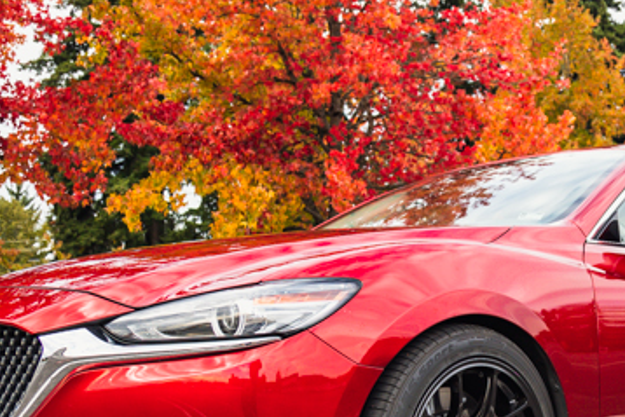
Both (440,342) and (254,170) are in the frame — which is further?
(254,170)

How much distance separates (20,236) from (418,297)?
6956 cm

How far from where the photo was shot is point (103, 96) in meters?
11.3

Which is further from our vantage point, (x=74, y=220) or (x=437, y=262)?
(x=74, y=220)

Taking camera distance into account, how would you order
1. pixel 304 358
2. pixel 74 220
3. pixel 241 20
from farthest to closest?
pixel 74 220 > pixel 241 20 > pixel 304 358

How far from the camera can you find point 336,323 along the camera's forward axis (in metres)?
2.51

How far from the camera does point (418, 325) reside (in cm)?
261

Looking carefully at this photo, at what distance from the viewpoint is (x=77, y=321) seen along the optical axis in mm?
2501

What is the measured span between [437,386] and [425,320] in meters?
0.19

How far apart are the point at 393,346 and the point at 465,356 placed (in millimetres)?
257

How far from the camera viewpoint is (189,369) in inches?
94.1

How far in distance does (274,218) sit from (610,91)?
1494cm

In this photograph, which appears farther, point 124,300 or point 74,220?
point 74,220

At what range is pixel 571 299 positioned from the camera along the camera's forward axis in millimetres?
2990

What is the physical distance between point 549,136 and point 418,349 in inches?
375

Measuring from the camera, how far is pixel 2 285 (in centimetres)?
306

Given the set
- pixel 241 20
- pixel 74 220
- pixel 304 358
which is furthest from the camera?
pixel 74 220

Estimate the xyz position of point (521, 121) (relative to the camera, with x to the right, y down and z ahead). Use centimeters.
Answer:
(255, -107, 1103)

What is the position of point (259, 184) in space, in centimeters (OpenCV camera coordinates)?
(-63, -29, 1143)

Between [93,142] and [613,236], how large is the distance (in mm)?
8944

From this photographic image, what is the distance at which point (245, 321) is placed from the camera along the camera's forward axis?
8.11 ft

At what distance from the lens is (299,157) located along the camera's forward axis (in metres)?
11.6

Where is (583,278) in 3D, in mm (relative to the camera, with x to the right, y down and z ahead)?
(934, 239, 3059)
